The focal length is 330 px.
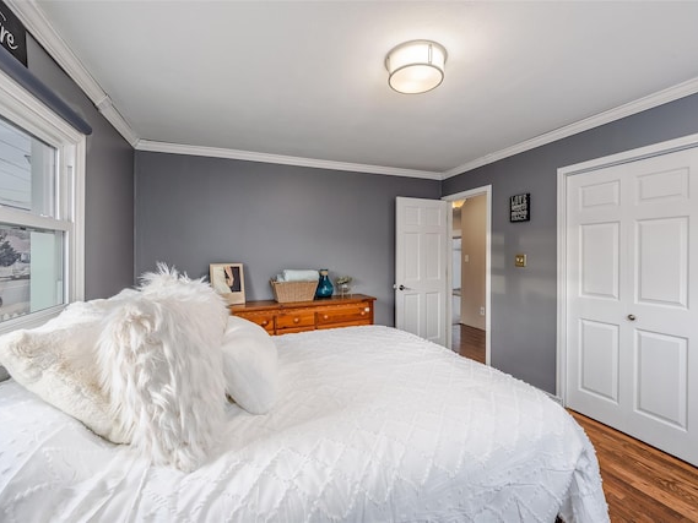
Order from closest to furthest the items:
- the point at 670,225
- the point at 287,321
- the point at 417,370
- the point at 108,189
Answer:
the point at 417,370
the point at 670,225
the point at 108,189
the point at 287,321

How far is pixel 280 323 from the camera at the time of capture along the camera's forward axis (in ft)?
10.4

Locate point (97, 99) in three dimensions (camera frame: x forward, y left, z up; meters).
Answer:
(2.20, 1.61, 1.04)

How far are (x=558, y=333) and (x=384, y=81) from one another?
2.50 metres

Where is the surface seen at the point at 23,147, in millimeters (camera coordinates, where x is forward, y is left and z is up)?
(1595, 1492, 526)

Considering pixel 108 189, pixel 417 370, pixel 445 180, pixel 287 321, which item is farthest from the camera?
pixel 445 180

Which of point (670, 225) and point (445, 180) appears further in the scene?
point (445, 180)

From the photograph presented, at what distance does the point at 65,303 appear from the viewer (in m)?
1.90

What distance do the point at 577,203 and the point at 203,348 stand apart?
2.95 m

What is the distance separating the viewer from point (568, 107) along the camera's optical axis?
2271 mm

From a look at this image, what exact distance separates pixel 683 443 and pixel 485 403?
1894mm

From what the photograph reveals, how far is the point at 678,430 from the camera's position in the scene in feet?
6.63

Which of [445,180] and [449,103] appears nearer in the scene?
[449,103]

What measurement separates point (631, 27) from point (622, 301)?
1814 millimetres

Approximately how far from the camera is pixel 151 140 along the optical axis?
10.3ft

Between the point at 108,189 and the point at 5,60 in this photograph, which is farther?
the point at 108,189

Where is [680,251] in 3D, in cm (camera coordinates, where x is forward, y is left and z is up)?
(202, -217, 6)

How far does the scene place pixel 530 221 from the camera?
9.91 ft

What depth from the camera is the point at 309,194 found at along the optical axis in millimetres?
3750

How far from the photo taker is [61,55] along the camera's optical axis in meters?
1.75

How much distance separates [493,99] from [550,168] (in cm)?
106

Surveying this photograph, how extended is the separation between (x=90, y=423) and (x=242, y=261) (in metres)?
2.64

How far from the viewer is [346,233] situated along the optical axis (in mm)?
3908
